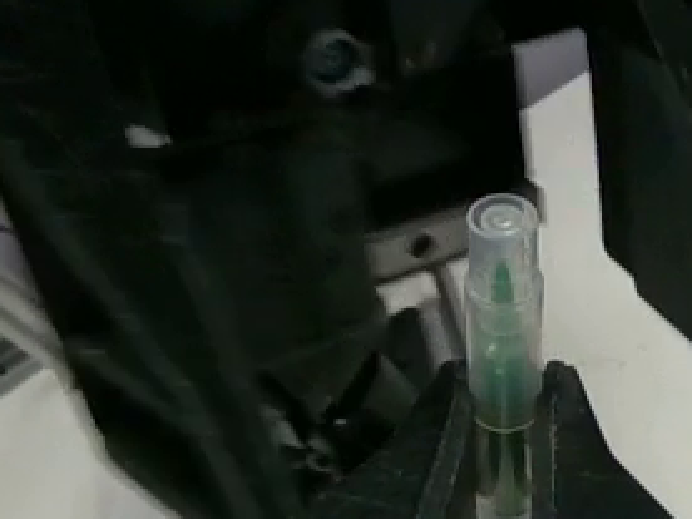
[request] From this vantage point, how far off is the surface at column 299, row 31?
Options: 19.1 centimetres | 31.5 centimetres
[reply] 19.1 centimetres
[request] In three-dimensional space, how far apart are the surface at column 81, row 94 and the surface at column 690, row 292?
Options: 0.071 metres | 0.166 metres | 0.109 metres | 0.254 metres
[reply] 0.109 metres
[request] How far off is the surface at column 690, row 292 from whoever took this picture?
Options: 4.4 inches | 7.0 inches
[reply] 7.0 inches
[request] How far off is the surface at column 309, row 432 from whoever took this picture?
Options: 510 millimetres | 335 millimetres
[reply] 510 millimetres
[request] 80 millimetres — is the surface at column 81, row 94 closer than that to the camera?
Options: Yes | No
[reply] No
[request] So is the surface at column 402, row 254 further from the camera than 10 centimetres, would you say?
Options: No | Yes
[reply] Yes
